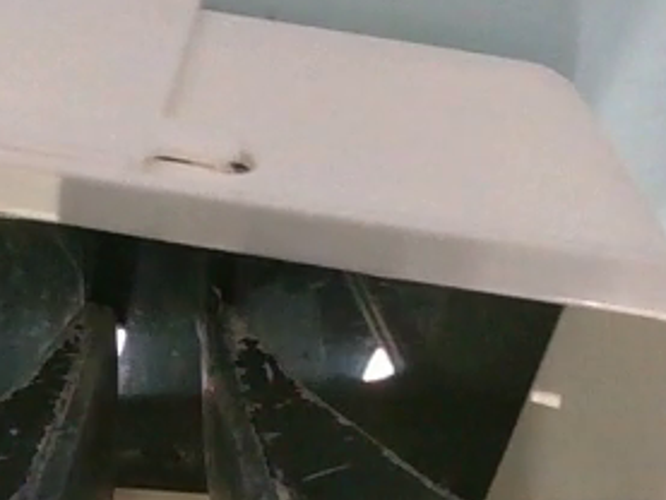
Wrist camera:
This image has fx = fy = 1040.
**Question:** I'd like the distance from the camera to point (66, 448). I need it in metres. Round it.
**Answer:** 0.09

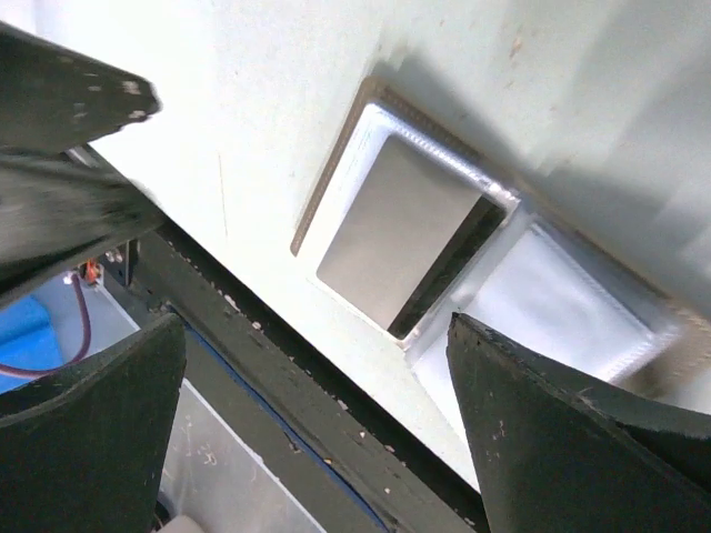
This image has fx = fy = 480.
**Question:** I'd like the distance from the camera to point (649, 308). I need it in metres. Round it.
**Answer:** 0.16

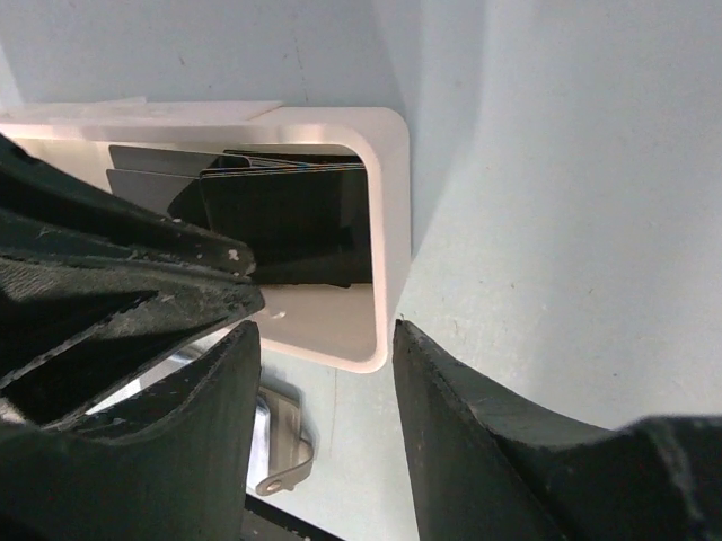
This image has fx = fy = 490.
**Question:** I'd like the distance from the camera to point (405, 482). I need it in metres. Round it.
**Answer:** 0.32

